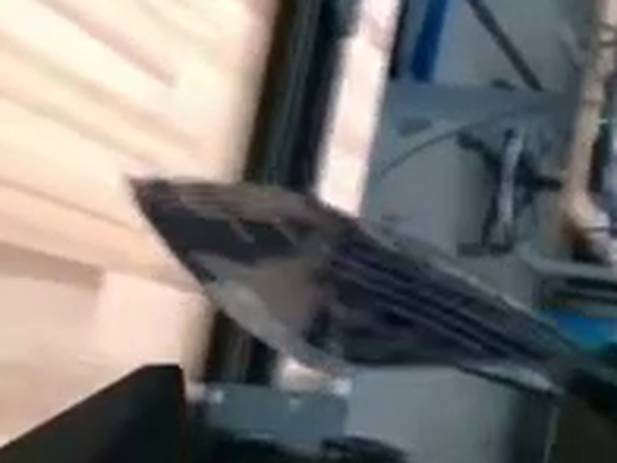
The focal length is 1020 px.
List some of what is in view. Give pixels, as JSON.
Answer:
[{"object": "held sachet", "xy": [357, 281]}]

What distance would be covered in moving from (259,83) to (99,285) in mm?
198

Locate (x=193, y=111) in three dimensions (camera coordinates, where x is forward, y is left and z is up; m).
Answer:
(0.629, 0.068, 0.073)

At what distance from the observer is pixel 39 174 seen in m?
0.52

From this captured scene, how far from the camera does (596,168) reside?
6.541 ft

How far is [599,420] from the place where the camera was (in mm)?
130

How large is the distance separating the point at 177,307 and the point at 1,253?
15.9 centimetres

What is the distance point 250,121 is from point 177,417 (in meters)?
0.60

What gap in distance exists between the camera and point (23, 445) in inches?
3.40

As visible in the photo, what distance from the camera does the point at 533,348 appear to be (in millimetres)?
131

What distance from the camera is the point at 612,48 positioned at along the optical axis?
2.05m

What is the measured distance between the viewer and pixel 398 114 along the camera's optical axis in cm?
261.2

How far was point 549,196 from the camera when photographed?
13.536 feet

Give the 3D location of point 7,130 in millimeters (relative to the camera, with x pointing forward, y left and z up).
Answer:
(496, 141, 48)

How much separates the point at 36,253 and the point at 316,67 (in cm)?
28.4
